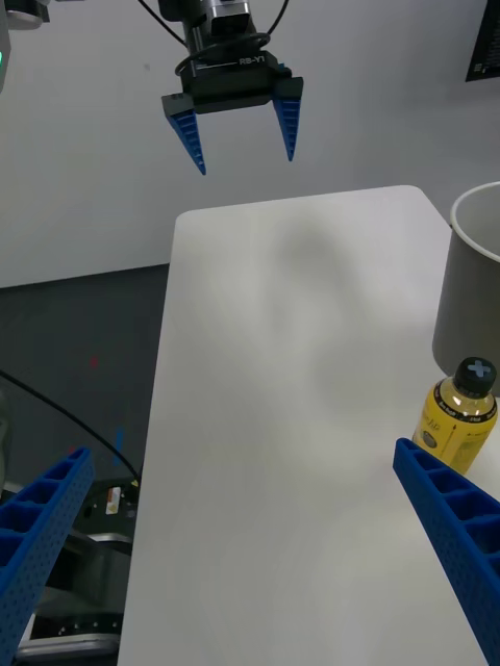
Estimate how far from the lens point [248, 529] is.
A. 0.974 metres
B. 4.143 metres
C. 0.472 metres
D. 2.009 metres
C

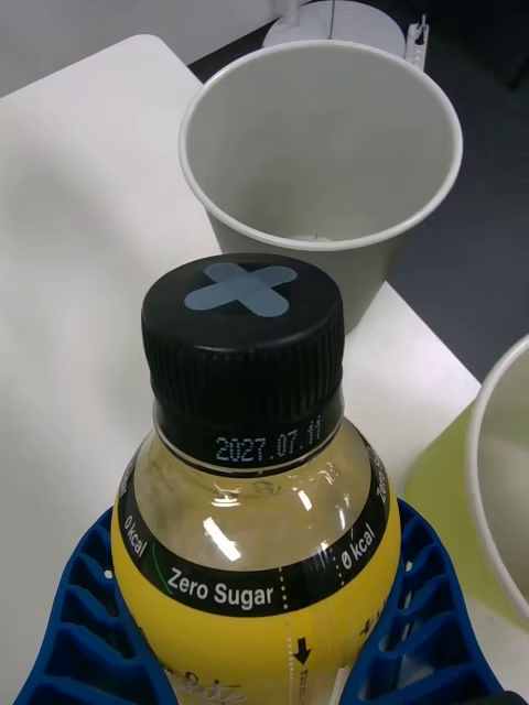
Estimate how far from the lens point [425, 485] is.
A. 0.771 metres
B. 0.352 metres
B

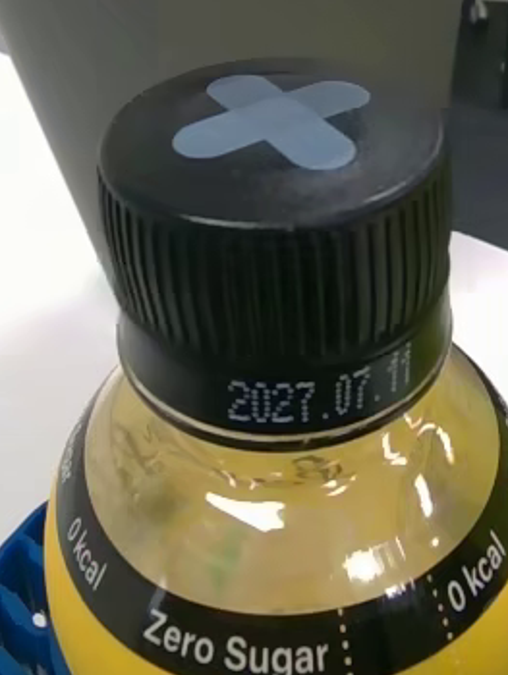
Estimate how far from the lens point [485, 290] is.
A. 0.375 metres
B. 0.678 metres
A

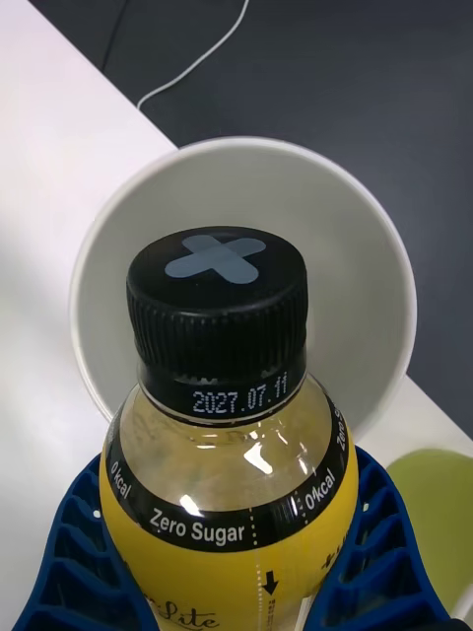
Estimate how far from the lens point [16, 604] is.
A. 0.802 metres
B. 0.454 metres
B

